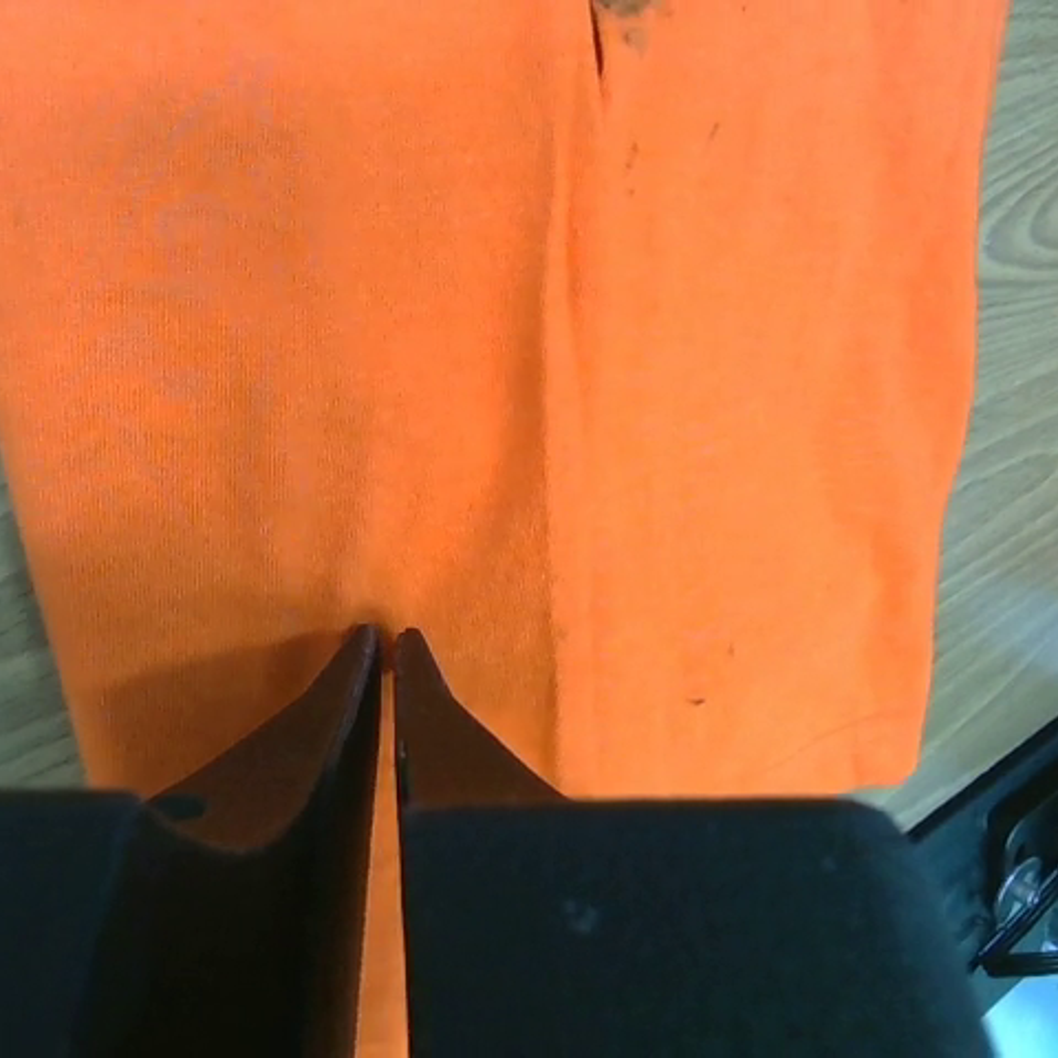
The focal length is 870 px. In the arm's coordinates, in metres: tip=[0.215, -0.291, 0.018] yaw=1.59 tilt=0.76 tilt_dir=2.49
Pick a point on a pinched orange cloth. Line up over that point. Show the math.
Pinched orange cloth: pixel (530, 329)
Spot straight below the gripper: (369, 638)
Error right in the picture ≈ 0.034 m
Error up in the picture ≈ 0.052 m
Picture right, in the arm's axes = (cos(yaw), sin(yaw)) = (cos(1.59), sin(1.59)) = (-0.019, 1.000)
Picture up, in the arm's axes = (-sin(yaw), cos(yaw)) = (-1.000, -0.019)
Move = error right × picture right + error up × picture up = 0.034 × (-0.019, 1.000) + 0.052 × (-1.000, -0.019) = (-0.053, 0.033) m
Goal = tip + move = (0.215, -0.291) + (-0.053, 0.033) = (0.162, -0.258) m
Distance to move = √((-0.053)² + 0.033²) = 0.062 m
Lined up to begin with (within 0.02 m)? 0.062 ≥ 0.02, so no
